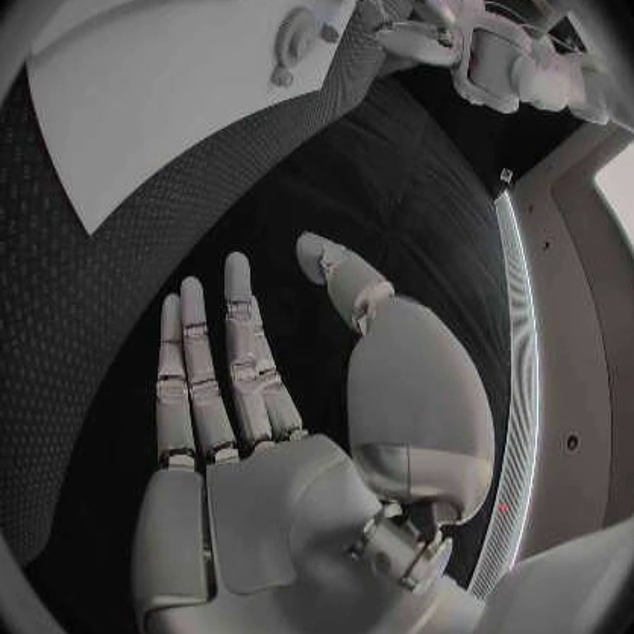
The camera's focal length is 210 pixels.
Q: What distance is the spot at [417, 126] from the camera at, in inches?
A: That's 26.9 inches.
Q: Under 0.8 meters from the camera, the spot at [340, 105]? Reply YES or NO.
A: YES.
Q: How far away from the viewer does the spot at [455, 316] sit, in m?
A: The spot at [455, 316] sits about 0.707 meters away.
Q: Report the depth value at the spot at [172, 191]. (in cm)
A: I'd estimate 14.3 centimeters.
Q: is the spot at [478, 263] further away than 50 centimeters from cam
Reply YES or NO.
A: YES.
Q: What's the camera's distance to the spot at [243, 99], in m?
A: Its depth is about 0.141 meters.
